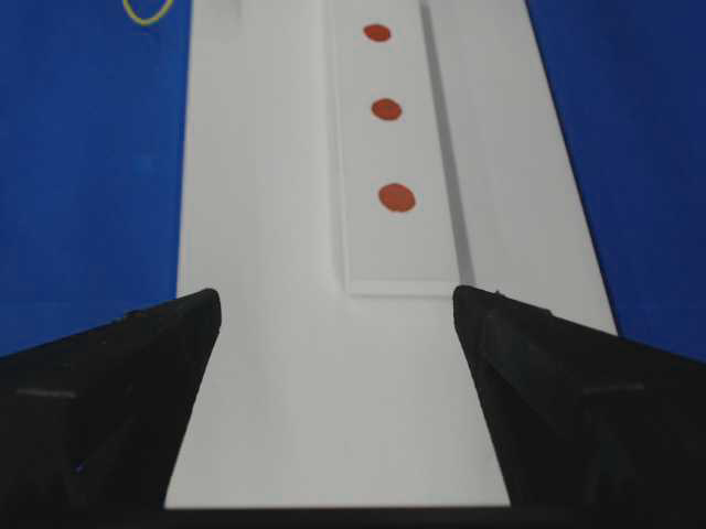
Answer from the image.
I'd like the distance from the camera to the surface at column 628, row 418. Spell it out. Eighty-five millimetres.
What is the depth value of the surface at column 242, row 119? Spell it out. Four hundred seventeen millimetres.
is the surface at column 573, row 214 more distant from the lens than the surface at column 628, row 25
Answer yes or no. No.
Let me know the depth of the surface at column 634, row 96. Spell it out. Four hundred seventy-one millimetres.
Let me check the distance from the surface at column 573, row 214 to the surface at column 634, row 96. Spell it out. One hundred seventeen millimetres.
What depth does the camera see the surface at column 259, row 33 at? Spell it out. Four hundred fifty-seven millimetres.
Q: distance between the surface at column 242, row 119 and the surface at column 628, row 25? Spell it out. Two hundred eighty-seven millimetres.
